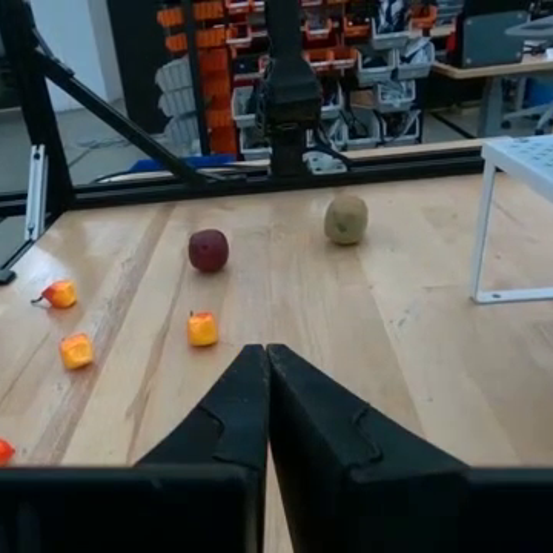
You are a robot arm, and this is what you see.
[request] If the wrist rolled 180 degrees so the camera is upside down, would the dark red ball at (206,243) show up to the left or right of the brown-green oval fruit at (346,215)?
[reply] Right
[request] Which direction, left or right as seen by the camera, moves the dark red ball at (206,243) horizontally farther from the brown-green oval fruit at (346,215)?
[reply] Left
